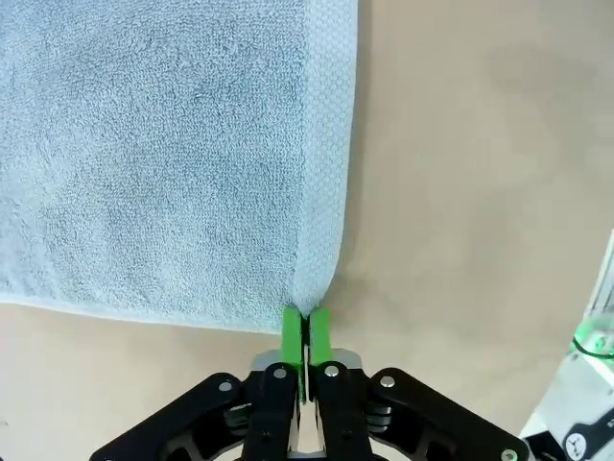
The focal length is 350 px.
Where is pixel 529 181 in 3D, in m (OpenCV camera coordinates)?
(0.104, -0.026, 0.138)

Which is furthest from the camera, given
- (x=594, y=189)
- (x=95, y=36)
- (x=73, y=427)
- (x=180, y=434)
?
(x=73, y=427)

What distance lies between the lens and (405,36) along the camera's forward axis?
4.54 inches

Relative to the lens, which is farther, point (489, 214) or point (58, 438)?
point (58, 438)

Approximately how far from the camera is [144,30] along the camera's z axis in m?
0.111

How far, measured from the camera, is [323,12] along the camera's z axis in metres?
0.111

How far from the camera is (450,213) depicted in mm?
143

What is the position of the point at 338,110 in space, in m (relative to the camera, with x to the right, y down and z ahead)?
(0.012, -0.048, 0.127)

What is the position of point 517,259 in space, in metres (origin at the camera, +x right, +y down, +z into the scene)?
(0.107, 0.012, 0.153)

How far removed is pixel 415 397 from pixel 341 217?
3.06 inches

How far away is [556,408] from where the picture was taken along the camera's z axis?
325 mm

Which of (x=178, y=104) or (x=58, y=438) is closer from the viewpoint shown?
(x=178, y=104)

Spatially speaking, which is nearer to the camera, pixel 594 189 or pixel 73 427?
pixel 594 189

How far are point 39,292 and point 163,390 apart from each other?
0.308ft

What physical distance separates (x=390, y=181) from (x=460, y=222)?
0.038m

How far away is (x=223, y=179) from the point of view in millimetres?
137

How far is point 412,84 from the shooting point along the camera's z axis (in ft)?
0.403

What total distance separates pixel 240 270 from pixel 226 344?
44mm

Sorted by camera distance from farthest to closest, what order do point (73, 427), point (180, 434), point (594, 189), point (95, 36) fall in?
point (73, 427) > point (594, 189) > point (95, 36) > point (180, 434)

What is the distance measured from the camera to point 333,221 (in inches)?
5.65

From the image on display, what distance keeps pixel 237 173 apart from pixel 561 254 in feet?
0.558

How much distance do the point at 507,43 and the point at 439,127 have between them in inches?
2.01

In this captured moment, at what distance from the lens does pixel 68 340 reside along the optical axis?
16.9cm
